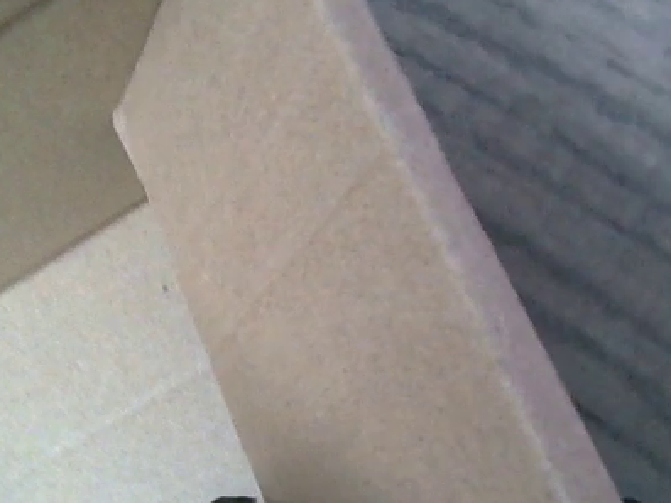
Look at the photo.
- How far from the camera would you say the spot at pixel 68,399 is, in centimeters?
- 14.8 cm
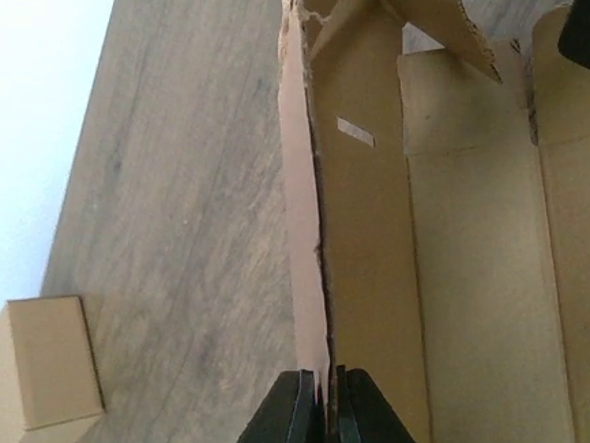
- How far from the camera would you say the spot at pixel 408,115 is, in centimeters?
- 21.1 cm
